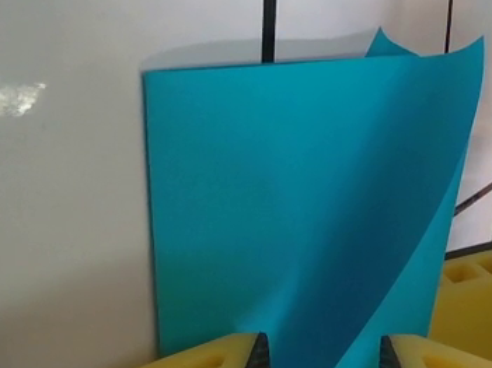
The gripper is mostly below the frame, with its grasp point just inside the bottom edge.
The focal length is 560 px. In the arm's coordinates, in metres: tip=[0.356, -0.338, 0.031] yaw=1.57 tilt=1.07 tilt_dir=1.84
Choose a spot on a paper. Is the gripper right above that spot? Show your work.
Paper: at (293, 182)
Where the gripper would land: (262, 338)
Offset right in the image ≈ 0.011 m
Offset up in the image ≈ 0.026 m
Image right, in the arm's axes = (cos(yaw), sin(yaw)) = (cos(1.57), sin(1.57)) = (0.001, 1.000)
Image up, in the arm's axes = (-sin(yaw), cos(yaw)) = (-1.000, 0.001)
Move = offset right × image right + offset up × image up = 0.011 × (0.001, 1.000) + 0.026 × (-1.000, 0.001) = (-0.026, 0.011) m
New position = tip + move = (0.356, -0.338) + (-0.026, 0.011) = (0.330, -0.327) m
Distance to move = √((-0.026)² + 0.011²) = 0.028 m
Lined up (within 0.02 m)? 0.028 ≥ 0.02, so no
